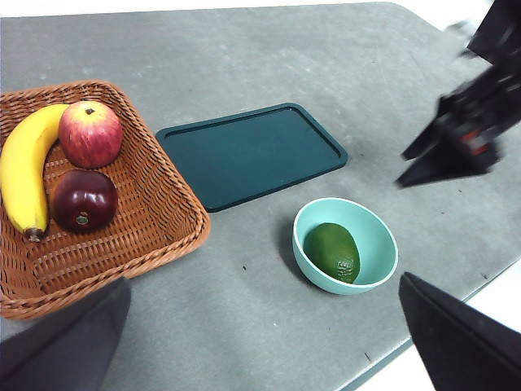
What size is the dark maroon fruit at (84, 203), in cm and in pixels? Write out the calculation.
Physical span ≈ 6.5 cm
Endpoints: (84, 170), (84, 233)
Span in pixels = 233 - 170 = 63 px
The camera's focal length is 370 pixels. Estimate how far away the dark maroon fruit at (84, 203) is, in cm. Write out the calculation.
Depth = focal length × physical span / span in pixels = 370 × 6.5 / 63 = 38.2 cm
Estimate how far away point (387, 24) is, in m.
1.011
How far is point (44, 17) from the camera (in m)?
0.680
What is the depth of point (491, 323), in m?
0.087
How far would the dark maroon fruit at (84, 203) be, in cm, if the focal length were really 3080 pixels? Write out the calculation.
Depth = focal length × physical span / span in pixels = 3080 × 6.5 / 63 = 317.8 cm
